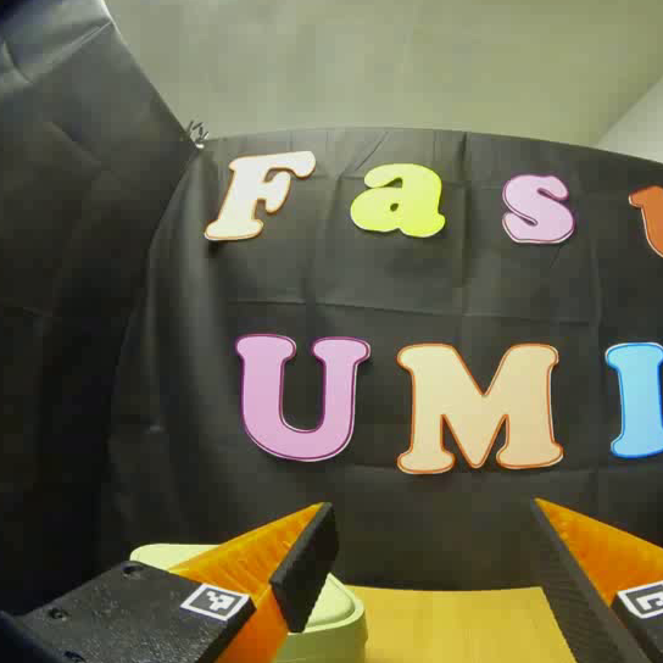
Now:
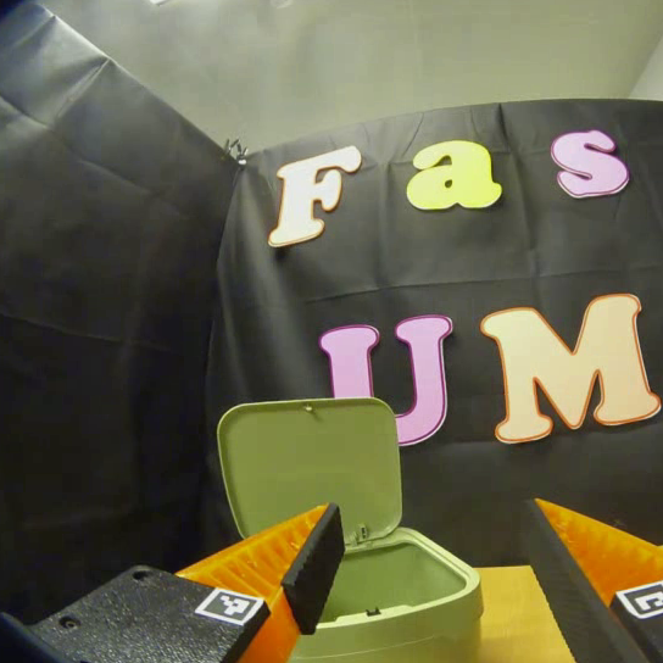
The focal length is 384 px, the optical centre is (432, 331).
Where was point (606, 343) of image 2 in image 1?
[518, 389]
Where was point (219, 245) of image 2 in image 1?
[156, 229]
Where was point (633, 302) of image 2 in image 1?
[551, 354]
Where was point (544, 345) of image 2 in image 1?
[457, 383]
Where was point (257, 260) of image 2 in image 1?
[190, 251]
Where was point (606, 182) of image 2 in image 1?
[550, 230]
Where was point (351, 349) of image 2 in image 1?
[267, 357]
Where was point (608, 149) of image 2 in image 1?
[560, 197]
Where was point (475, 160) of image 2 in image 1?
[426, 187]
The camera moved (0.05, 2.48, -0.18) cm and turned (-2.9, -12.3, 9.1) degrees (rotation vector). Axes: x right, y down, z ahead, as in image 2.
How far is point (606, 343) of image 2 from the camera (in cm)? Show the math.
Match in image 1: (518, 389)
Lens distortion: too large to triangulate
Estimated depth ≈ 66.5 cm
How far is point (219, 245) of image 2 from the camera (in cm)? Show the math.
Match in image 1: (156, 229)
Lens distortion: too large to triangulate
Estimated depth ≈ 90.8 cm
